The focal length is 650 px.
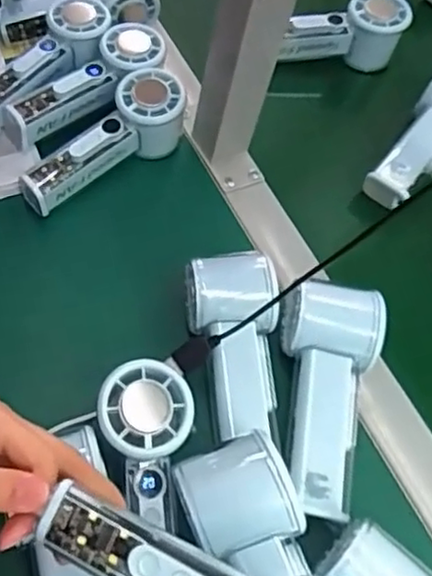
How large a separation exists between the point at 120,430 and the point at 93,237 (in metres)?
0.196

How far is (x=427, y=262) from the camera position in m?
0.843

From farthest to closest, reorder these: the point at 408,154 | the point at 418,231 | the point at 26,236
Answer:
the point at 418,231
the point at 408,154
the point at 26,236

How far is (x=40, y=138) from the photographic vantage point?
1.722 ft

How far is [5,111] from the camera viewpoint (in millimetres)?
501

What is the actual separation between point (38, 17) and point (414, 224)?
0.514 m

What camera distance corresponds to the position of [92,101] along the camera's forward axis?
21.25 inches

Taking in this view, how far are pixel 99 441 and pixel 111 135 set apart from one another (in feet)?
0.784

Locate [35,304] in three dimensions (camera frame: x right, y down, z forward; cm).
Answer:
(-15.1, 1.2, 53.7)

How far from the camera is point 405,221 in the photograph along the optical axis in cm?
84.3

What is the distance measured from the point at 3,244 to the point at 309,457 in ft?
0.934

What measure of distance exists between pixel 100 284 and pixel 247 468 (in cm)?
22.1

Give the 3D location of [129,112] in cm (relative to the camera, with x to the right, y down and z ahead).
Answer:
(-7.1, -14.4, 51.5)

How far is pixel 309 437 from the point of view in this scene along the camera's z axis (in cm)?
44.7

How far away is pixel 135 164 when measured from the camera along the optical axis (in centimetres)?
55.5

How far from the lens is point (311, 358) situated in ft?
1.513

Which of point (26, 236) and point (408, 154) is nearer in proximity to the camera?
point (26, 236)

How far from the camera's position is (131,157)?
0.552 meters

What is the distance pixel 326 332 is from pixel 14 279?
252 mm

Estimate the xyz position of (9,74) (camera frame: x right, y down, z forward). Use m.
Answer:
(-0.174, -0.181, 0.516)

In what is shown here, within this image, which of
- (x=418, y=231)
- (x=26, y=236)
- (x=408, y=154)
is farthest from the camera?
(x=418, y=231)

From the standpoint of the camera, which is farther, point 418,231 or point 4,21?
point 418,231
